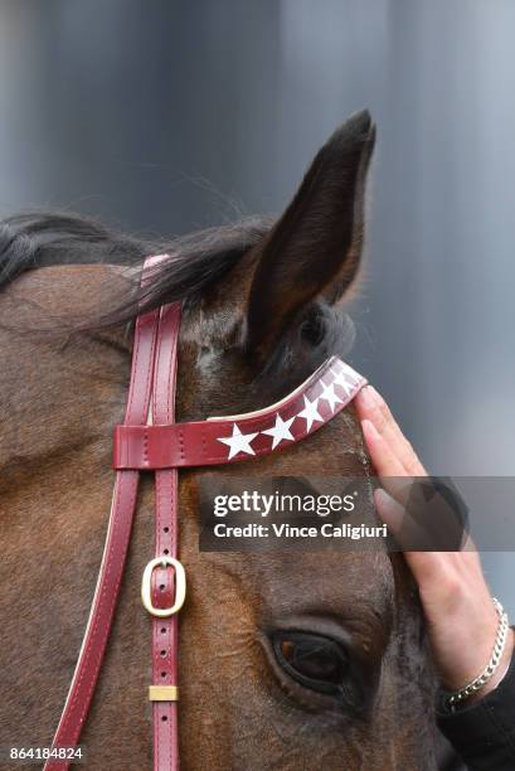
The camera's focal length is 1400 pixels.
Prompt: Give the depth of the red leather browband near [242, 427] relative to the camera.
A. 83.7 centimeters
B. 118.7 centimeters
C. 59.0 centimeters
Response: A. 83.7 centimeters

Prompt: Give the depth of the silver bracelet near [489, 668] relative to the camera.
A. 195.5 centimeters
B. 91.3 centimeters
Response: B. 91.3 centimeters

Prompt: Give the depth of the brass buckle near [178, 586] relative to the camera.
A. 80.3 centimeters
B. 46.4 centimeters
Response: A. 80.3 centimeters

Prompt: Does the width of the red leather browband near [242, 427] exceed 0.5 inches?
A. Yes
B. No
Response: A. Yes

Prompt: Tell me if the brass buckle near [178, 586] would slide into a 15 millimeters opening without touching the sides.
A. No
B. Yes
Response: A. No

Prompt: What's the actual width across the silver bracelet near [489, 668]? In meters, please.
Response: 0.007 meters

